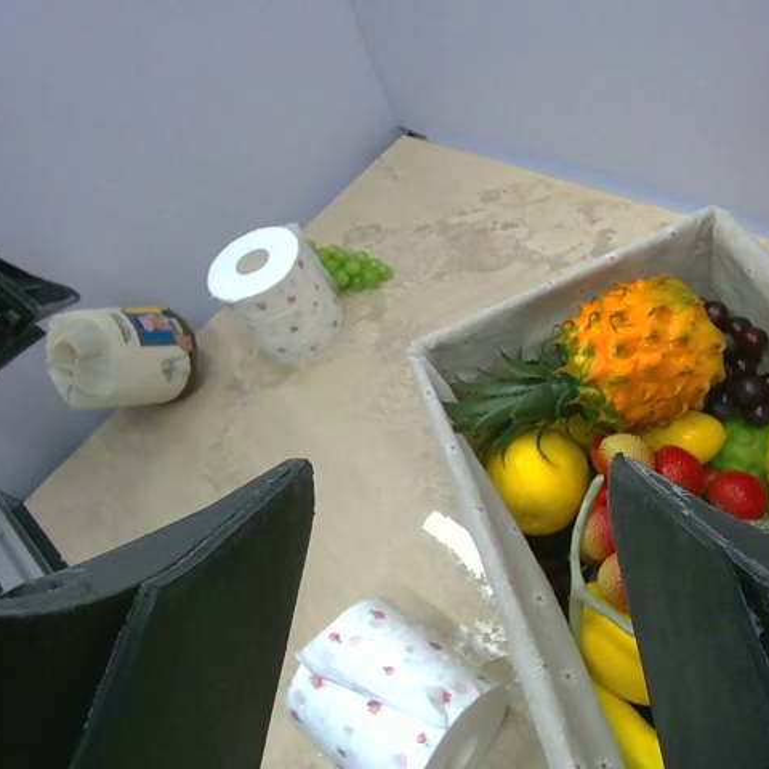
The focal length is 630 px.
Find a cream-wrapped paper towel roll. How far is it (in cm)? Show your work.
Pixel: (271, 279)
Endpoints: (233, 243), (327, 343)
Apparent size = sqrt((327 - 233)^2 + (343 - 243)^2) = 137 px
Physical size: about 15.0 cm
Depth = focal length * physical size / apparent size = 630 * 15.0 / 137 = 69.0 cm
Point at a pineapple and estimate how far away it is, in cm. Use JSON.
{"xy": [635, 361], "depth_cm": 39.0}
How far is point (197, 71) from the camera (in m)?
0.722
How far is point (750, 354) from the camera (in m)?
0.449
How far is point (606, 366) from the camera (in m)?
0.395
